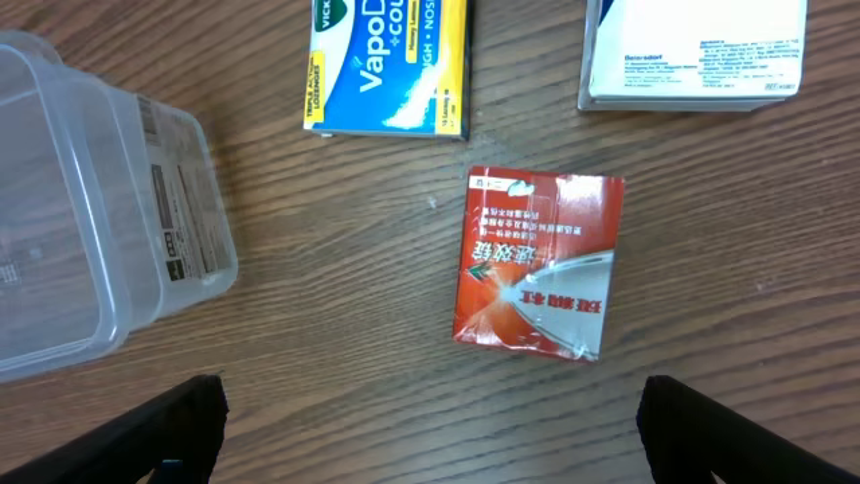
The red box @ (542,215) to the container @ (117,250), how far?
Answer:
0.178 meters
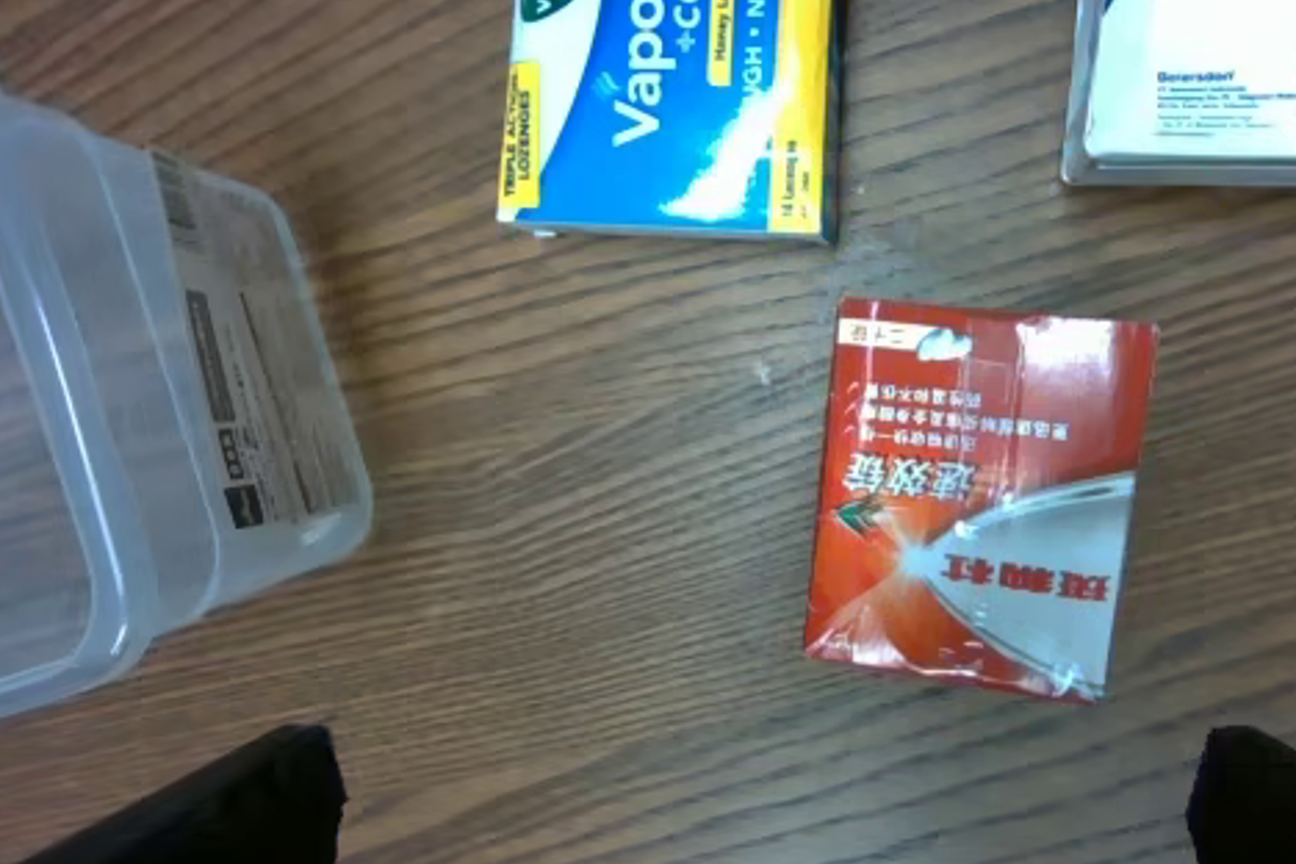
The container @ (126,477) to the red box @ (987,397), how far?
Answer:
0.176 meters
